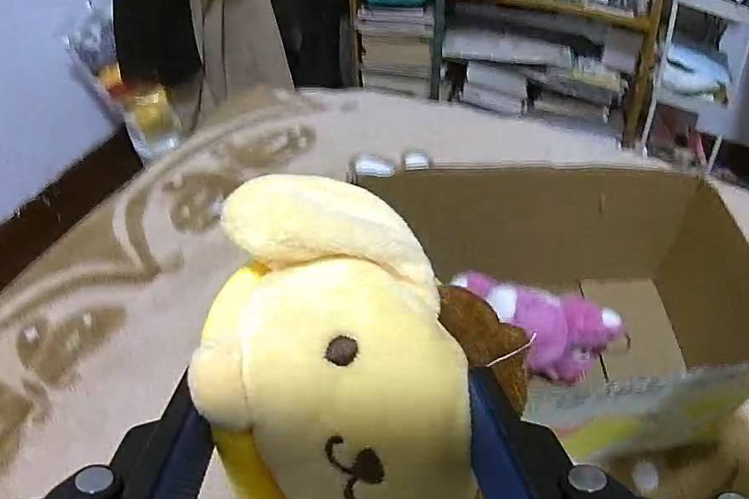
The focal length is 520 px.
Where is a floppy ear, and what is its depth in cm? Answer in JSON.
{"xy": [284, 220], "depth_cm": 10.9}
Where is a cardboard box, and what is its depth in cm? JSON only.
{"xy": [650, 243], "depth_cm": 32.8}
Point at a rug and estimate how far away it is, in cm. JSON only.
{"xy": [82, 354], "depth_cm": 35.3}
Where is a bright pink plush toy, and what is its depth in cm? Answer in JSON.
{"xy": [570, 331], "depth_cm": 26.7}
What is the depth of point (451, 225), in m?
0.32
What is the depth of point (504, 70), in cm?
110.1
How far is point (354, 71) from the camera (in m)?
1.20
